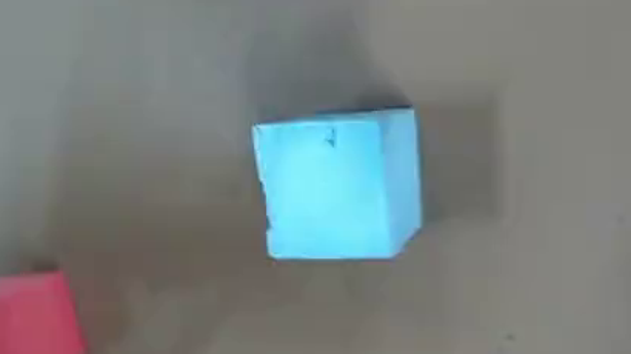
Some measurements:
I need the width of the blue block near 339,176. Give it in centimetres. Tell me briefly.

The blue block near 339,176 measures 7.4 centimetres across.

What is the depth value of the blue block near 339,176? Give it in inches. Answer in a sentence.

From the viewpoint of this photo, the blue block near 339,176 is 10.1 inches away.

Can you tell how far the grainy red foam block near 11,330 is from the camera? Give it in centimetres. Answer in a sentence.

Along the camera's viewing axis, the grainy red foam block near 11,330 is 35.0 centimetres out.

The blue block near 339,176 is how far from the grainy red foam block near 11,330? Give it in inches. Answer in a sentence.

The 3D distance between the grainy red foam block near 11,330 and the blue block near 339,176 comes to 9.3 inches.

